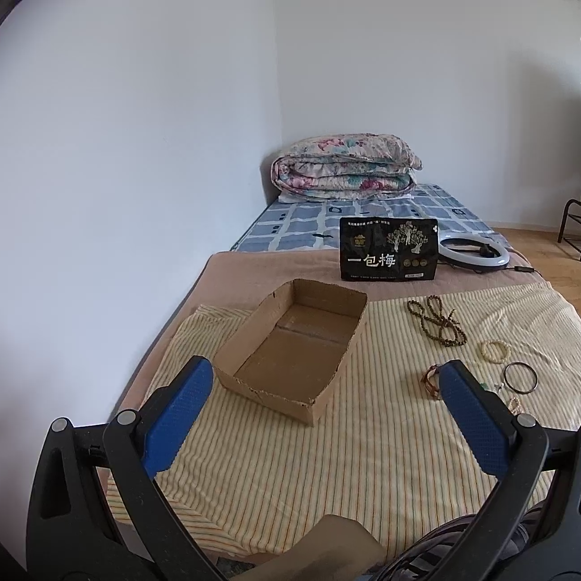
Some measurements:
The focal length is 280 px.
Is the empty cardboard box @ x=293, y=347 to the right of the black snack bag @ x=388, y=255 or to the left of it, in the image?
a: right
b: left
b
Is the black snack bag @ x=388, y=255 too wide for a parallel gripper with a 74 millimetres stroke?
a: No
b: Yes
b
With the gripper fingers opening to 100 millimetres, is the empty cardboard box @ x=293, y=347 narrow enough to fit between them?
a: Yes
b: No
b
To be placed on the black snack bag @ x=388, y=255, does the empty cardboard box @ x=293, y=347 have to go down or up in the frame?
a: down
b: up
b
